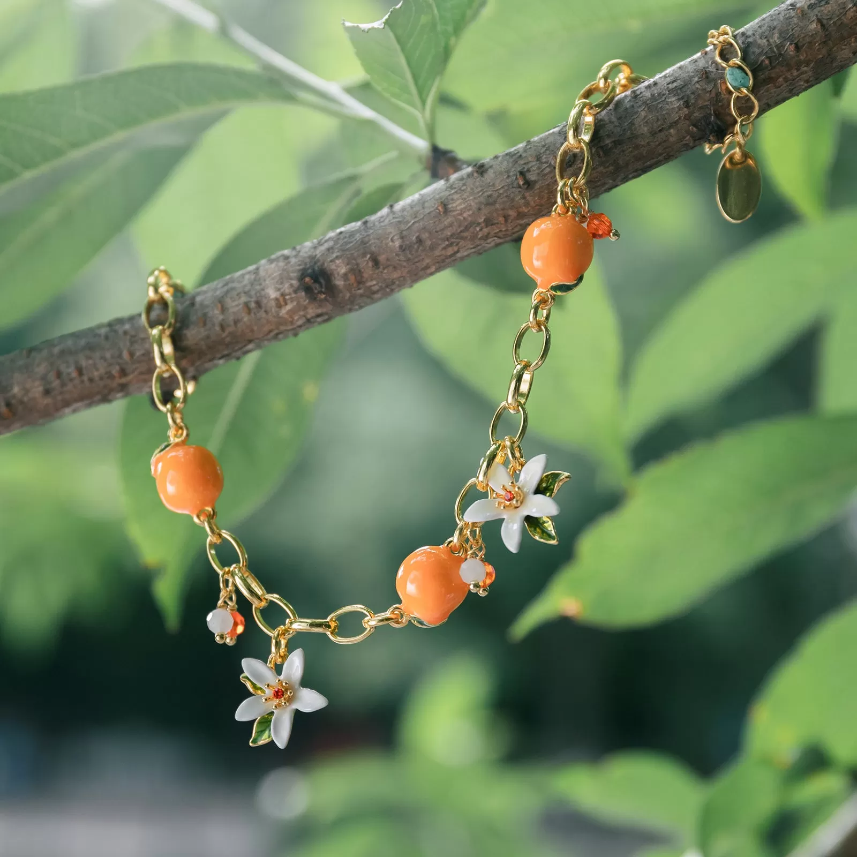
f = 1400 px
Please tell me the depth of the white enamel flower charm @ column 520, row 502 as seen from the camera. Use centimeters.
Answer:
Approx. 19.1 cm
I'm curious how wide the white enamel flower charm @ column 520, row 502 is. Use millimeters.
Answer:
Approx. 13 mm
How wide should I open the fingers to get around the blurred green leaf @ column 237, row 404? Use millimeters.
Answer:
Approx. 29 mm
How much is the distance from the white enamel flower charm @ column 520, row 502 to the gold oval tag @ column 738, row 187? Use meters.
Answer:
Approx. 0.052 m
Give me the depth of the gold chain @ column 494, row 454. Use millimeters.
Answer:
Approx. 195 mm
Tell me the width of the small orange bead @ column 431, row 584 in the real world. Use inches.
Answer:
Approx. 0.4 in
